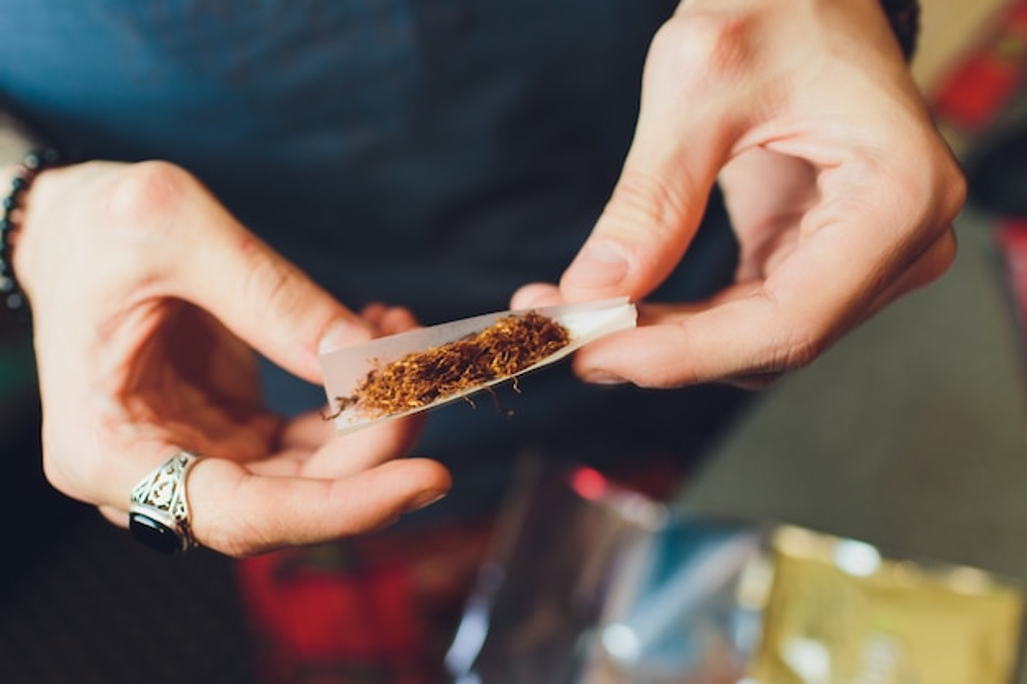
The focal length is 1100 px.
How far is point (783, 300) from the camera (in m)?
0.23
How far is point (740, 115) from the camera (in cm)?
24.2
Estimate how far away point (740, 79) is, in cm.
23.9
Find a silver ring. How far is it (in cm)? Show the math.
Pixel: (163, 507)
Opposite edges: (156, 550), (176, 453)
Size in the image = √((176 - 156)² + (550 - 453)²) = 99 px
Real size ≈ 2.2 cm
Distance from the camera = focal length · real size / size in the image = 1100 · 2.2 / 99 = 24.4 cm
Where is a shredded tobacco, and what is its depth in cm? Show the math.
Pixel: (456, 364)
Opposite edges: (330, 417), (563, 327)
Size in the image = √((563 - 330)² + (417 - 327)²) = 250 px
Real size ≈ 5.5 cm
Distance from the camera = focal length · real size / size in the image = 1100 · 5.5 / 250 = 24.2 cm
